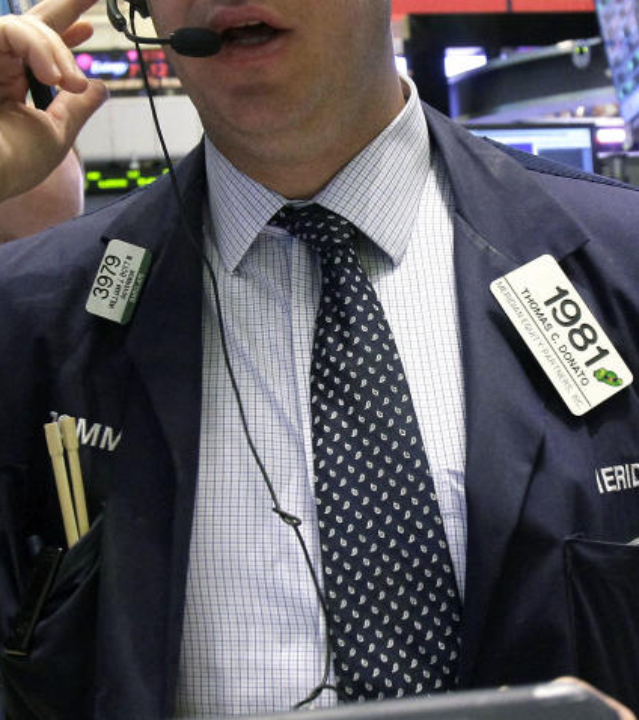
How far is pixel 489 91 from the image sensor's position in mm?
5706

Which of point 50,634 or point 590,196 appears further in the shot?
point 590,196

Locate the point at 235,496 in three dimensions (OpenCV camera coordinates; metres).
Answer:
(-0.07, 0.11, 1.03)

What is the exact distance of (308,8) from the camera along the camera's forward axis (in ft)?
3.52

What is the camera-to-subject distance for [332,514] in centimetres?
100

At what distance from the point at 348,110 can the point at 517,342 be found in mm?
257

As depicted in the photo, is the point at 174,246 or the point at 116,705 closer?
the point at 116,705

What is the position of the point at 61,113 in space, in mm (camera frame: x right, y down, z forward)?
(-248, -236, 1197)

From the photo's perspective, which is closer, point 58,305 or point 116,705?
point 116,705

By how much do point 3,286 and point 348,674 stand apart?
492mm

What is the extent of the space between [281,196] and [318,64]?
0.13 m

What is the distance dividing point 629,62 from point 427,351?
362 centimetres

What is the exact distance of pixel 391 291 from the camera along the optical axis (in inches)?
43.8

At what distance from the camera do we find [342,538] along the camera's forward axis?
3.25 feet

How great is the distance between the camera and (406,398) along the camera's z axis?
104cm

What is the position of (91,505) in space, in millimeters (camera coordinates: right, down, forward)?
(-192, 123, 1043)

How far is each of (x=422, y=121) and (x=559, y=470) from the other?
416mm

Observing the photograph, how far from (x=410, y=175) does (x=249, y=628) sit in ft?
1.47

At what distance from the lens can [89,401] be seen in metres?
1.08

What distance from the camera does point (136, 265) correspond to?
1139mm

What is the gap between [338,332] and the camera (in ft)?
3.54
